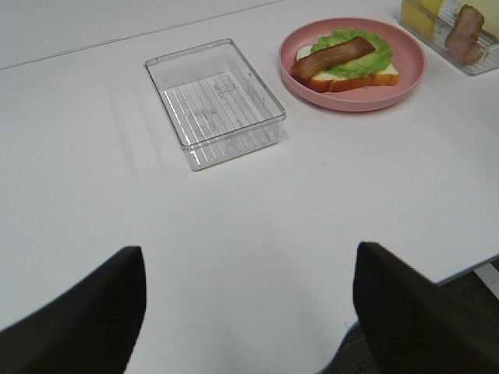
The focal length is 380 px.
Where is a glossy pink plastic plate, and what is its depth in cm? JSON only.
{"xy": [408, 60], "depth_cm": 57.2}
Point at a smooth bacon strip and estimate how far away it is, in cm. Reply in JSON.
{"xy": [307, 66], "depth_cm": 55.2}
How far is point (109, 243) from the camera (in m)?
0.410
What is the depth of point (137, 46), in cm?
65.5
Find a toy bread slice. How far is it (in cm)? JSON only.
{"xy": [323, 82], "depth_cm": 54.2}
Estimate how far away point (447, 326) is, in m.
0.073
